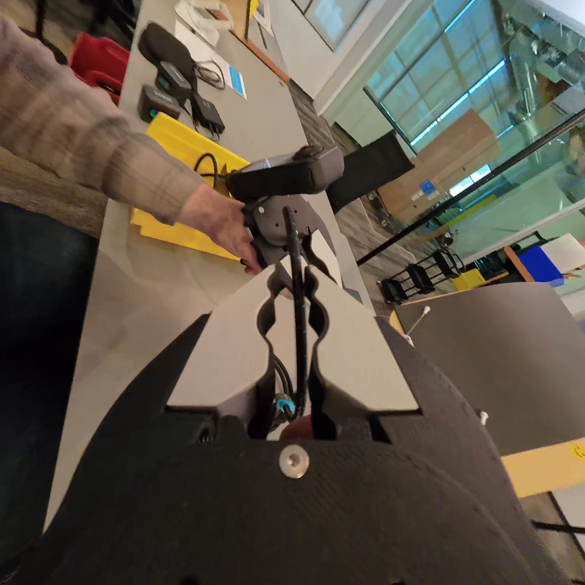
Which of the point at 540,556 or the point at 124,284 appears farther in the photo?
the point at 124,284

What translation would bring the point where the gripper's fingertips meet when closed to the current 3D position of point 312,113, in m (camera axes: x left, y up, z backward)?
(-0.354, 3.214, -4.274)

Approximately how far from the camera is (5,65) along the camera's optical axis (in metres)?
0.200

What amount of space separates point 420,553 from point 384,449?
0.050ft

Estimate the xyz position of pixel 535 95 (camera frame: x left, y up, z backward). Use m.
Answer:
(-3.913, 3.176, -3.957)

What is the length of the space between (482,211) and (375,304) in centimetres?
345.5

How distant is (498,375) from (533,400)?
61 mm

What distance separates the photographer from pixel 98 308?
12.71 inches

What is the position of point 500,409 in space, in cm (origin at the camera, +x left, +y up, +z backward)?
(-36.1, -20.2, -42.6)

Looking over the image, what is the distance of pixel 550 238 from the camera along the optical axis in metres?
3.903

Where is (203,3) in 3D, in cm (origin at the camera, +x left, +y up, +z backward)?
(38.5, 125.9, -106.8)

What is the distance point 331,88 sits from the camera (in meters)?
4.440

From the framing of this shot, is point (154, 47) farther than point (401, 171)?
No

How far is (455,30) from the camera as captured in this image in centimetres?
402.0

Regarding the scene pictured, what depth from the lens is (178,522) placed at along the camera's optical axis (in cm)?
4.2

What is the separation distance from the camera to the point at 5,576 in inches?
10.00

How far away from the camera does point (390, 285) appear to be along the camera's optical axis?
2741mm

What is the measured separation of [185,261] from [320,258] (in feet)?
0.917

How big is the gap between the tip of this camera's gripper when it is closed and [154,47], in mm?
928

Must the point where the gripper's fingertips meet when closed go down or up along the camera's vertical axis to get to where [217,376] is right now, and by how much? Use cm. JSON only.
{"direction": "down", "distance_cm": 3.9}

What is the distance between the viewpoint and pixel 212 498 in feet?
0.146

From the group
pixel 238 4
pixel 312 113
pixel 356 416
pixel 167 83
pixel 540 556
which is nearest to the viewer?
pixel 540 556

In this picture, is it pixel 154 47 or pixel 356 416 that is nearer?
pixel 356 416

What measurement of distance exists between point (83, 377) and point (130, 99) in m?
0.627

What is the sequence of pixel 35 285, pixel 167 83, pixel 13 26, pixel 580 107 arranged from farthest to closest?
1. pixel 580 107
2. pixel 167 83
3. pixel 35 285
4. pixel 13 26

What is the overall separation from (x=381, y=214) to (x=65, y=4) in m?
4.048

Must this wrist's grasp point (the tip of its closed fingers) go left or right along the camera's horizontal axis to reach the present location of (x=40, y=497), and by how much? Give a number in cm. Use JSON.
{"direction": "left", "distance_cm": 26.4}
